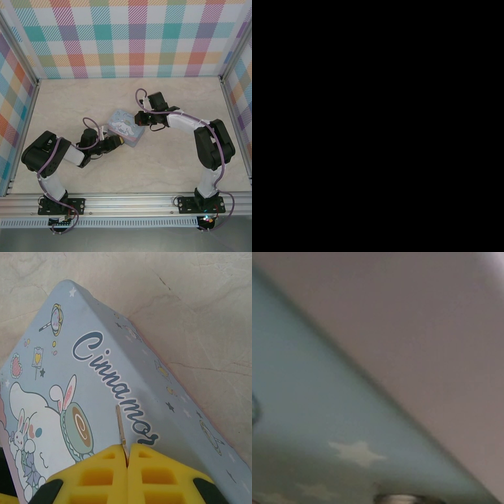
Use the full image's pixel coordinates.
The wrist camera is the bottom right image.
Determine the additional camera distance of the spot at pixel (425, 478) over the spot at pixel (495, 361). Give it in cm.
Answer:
2.3cm
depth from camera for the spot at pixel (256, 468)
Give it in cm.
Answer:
7.1cm
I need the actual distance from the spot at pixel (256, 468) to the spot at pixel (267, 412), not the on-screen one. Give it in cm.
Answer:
1.8cm
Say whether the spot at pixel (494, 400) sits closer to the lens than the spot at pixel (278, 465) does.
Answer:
yep
